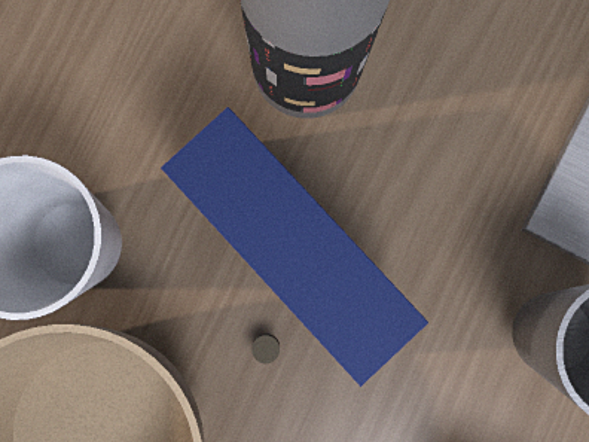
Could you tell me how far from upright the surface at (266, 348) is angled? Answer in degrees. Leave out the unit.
90

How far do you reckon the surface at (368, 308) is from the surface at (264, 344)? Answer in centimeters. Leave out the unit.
9.6

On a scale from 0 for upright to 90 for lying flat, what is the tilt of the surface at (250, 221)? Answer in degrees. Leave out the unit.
90

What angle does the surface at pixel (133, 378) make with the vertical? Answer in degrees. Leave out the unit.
90

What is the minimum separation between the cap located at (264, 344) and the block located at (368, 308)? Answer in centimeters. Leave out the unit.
2.1

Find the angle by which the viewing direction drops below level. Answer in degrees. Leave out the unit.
86

